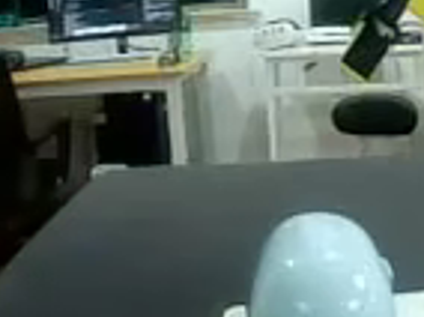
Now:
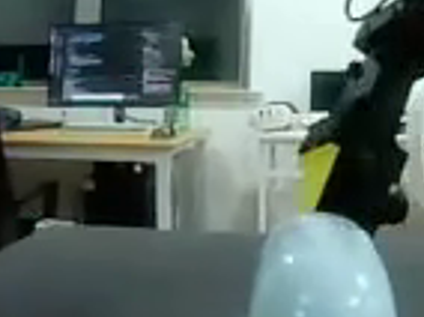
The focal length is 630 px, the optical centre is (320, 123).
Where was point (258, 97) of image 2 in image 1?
[258, 15]
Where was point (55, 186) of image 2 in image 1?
[67, 124]
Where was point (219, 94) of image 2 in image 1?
[218, 15]
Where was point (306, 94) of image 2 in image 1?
[306, 9]
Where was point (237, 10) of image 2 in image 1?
out of view
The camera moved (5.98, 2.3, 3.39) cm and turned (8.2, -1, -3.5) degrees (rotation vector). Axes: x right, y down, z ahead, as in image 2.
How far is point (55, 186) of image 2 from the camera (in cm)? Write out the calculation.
Match in image 1: (67, 124)
Lens distortion: too large to triangulate
Depth by eye ≈ 195.0 cm
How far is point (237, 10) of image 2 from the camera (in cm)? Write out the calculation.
Match in image 1: out of view, so can't triangulate
Depth by eye ≈ 277.3 cm
